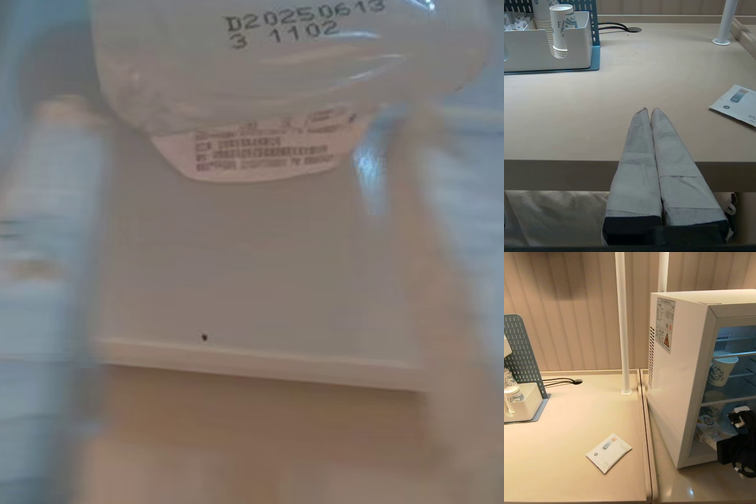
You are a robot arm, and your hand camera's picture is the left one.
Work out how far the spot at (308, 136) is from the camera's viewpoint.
15.7cm

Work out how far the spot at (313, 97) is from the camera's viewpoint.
13.2cm

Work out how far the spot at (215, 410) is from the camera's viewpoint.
21.3cm

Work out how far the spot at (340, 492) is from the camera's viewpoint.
20.8cm

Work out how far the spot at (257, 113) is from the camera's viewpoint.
13.5cm

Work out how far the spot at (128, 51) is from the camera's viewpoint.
12.8cm

